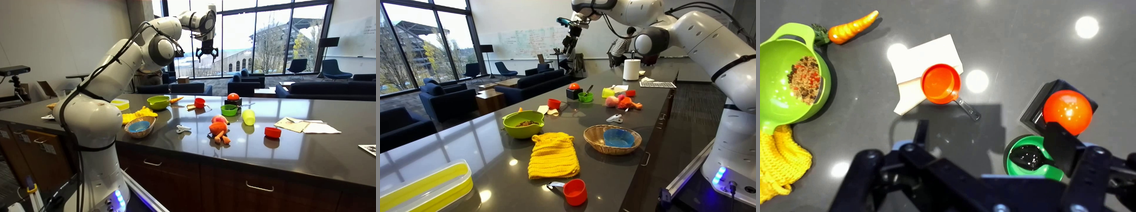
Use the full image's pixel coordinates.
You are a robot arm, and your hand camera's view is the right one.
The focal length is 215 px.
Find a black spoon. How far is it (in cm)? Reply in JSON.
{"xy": [1025, 157], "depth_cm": 49.3}
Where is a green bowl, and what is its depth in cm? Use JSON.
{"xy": [777, 97], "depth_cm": 52.5}
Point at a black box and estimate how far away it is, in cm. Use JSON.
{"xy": [1034, 115], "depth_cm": 47.1}
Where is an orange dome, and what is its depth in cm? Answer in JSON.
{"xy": [1066, 109], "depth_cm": 42.0}
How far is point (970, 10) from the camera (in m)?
0.562
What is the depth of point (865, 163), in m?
0.100
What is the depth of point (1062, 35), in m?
0.550
